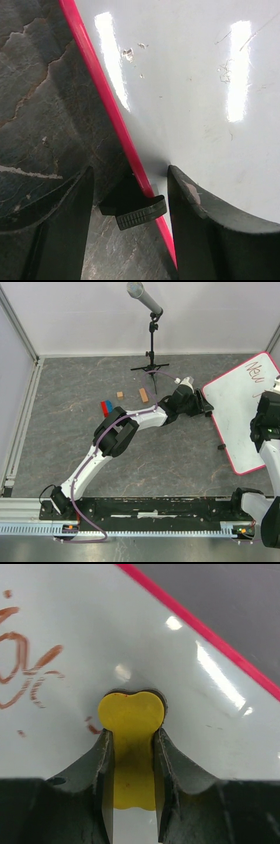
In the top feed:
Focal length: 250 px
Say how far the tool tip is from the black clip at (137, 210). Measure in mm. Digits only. 23
